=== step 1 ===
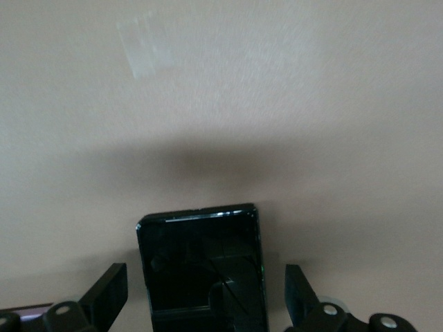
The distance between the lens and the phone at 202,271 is one hundred fifty-three millimetres.
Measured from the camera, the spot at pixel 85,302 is one hundred fourteen millimetres away.
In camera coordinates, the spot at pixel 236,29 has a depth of one hundred forty-four millimetres.
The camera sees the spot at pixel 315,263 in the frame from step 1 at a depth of one hundred sixty-nine millimetres.
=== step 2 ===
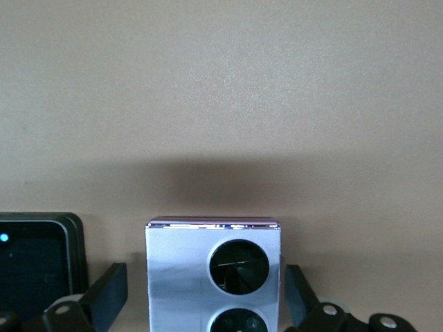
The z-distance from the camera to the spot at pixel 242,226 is one hundred forty-five millimetres.
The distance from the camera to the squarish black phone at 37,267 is one hundred fifty-one millimetres.
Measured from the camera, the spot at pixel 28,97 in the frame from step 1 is one hundred fifty millimetres away.
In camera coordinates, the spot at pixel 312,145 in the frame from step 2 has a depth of one hundred fifty millimetres.
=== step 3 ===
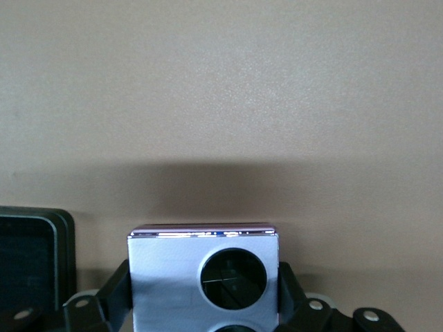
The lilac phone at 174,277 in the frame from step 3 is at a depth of one hundred thirty-two millimetres.
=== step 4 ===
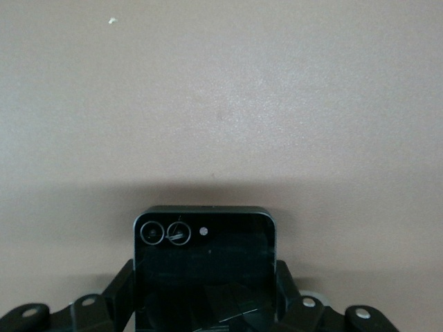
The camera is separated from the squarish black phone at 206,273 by one hundred thirty-one millimetres.
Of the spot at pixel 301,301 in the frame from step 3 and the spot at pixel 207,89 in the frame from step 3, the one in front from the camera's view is the spot at pixel 301,301 in the frame from step 3.
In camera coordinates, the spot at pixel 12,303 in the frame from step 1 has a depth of one hundred seventy-three millimetres.
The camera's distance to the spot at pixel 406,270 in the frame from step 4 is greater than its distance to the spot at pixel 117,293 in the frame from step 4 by twenty-four millimetres.
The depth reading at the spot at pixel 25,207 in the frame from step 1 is one hundred sixty-two millimetres.
